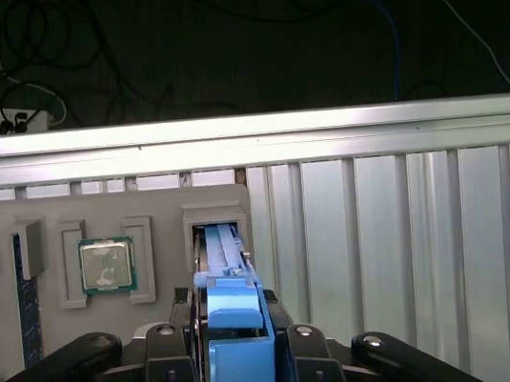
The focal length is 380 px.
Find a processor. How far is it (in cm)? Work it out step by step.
Position in the image: (105, 265)
Opposite edges: (80, 267), (134, 262)
Span in the image = sqrt((134 - 80)^2 + (267 - 262)^2) = 54 px
Actual span: about 3.7 cm
Distance from the camera = focal length * actual span / span in the image = 380 * 3.7 / 54 = 26.0 cm
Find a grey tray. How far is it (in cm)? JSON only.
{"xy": [154, 210], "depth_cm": 26.6}
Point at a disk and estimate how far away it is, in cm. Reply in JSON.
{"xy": [222, 253], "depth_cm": 17.8}
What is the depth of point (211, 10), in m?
1.082
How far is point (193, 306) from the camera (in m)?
0.134
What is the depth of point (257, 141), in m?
0.276
